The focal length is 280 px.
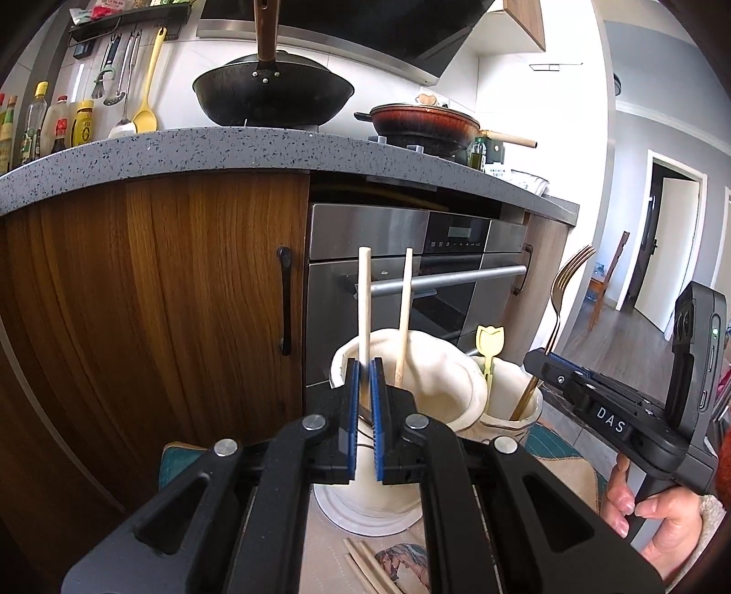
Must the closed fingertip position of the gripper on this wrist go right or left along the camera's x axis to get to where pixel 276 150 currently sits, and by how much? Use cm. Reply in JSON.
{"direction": "left", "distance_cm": 8.7}

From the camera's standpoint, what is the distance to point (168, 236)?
245 mm

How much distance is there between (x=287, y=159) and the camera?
25.9cm

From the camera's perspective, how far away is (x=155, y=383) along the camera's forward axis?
11.53 inches

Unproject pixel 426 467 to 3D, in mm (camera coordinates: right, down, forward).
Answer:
(17, 45, 64)

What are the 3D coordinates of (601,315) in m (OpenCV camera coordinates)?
(2.493, 0.163, 2.138)

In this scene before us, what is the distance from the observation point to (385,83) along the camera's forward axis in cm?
81.9

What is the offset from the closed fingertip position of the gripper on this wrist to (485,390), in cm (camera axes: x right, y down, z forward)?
(6.5, 1.2, 0.1)

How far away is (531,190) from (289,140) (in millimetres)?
926

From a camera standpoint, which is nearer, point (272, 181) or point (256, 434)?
point (272, 181)

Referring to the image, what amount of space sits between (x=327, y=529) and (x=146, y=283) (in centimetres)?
30.7

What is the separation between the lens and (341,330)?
43.6 cm

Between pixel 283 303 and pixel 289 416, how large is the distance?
22.8 cm

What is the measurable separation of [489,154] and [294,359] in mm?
1049

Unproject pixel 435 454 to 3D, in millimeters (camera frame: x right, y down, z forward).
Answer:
(19, 41, 65)

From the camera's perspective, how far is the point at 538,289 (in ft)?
2.869

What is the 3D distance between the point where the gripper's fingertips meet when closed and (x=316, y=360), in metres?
0.318

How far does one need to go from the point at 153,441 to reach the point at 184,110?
81.9cm

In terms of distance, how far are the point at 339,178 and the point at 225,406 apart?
1.237ft

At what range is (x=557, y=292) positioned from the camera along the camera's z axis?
0.532ft

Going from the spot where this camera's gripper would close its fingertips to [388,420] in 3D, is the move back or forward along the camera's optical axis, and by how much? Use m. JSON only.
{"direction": "back", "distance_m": 0.049}

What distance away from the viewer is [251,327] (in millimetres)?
348

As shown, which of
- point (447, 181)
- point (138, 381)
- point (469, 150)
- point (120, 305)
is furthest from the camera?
point (469, 150)

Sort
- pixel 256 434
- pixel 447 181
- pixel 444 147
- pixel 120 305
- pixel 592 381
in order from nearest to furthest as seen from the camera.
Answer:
pixel 592 381 → pixel 120 305 → pixel 447 181 → pixel 256 434 → pixel 444 147

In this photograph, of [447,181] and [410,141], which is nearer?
[447,181]

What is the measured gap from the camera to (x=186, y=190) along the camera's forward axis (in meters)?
0.237

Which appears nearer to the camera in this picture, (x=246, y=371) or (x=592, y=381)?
(x=592, y=381)
